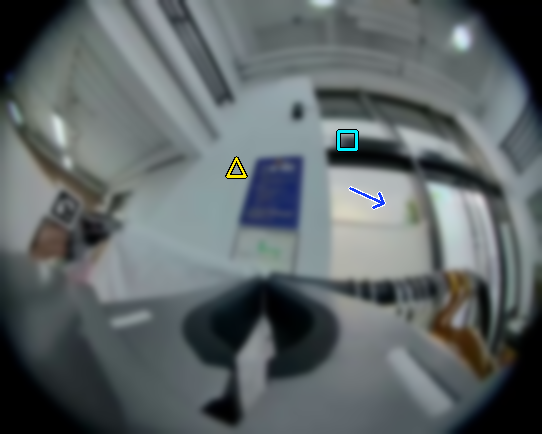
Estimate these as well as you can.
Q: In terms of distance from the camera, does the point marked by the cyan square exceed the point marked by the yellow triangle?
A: Yes
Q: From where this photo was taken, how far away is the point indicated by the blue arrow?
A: Around 82.3 centimetres.
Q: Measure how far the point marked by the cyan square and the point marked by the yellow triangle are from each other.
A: About 104.5 centimetres, straight-line.
